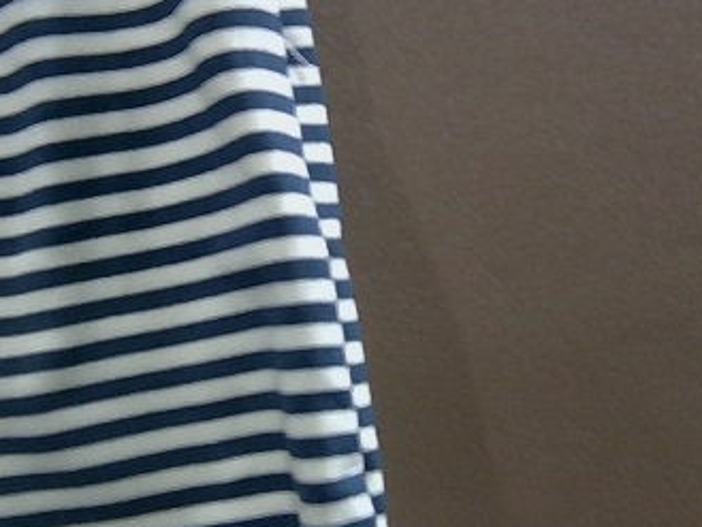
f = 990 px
(1) Determine whether the spot at (184, 521) is located at a distance greater than 0.09 m from the camera.
1. Yes 2. No
Solution: 1
(2) Determine the distance from the spot at (254, 504) to the spot at (184, 521). Measure in metres.
Solution: 0.01 m
(3) Depth to the spot at (254, 504), please.
1. 0.64 m 2. 0.31 m 3. 0.15 m
Solution: 3
